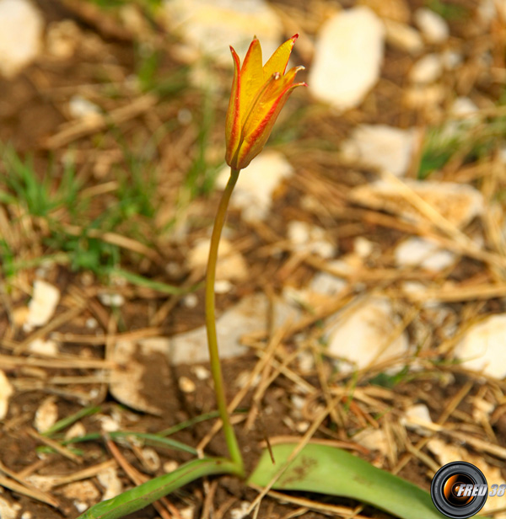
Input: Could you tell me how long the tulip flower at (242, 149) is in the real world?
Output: 0.105 metres
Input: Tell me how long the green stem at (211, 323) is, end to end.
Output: 0.082 metres
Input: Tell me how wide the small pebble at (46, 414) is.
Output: 0.007 metres
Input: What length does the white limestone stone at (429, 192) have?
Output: 0.054 metres
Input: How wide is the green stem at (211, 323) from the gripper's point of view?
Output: 0.002 metres
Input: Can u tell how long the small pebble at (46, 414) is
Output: 0.011 metres
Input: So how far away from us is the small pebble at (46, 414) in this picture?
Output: 0.271 metres
